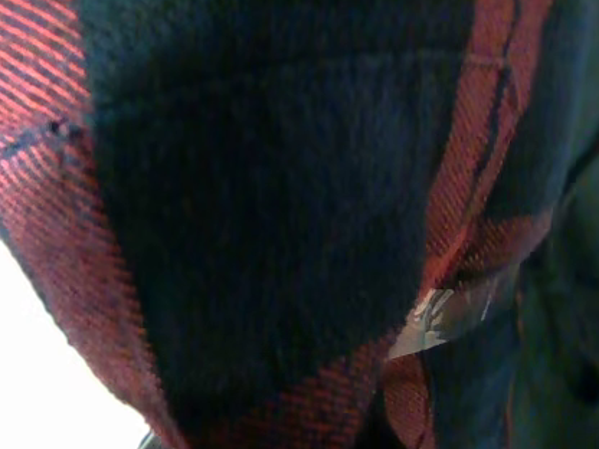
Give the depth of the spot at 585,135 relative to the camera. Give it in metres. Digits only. 0.180
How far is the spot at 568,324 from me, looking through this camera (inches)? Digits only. 7.2
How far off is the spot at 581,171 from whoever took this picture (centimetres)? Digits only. 18.2
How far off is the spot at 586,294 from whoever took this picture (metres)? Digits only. 0.179
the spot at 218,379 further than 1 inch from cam Yes.
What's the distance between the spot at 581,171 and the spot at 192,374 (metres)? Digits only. 0.177
